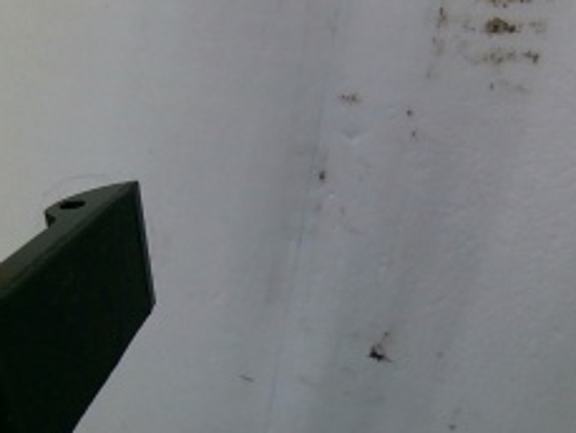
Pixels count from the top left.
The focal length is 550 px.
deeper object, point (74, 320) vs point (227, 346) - point (227, 346)
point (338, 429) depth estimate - 23.3 centimetres
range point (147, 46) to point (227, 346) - 12.7 centimetres
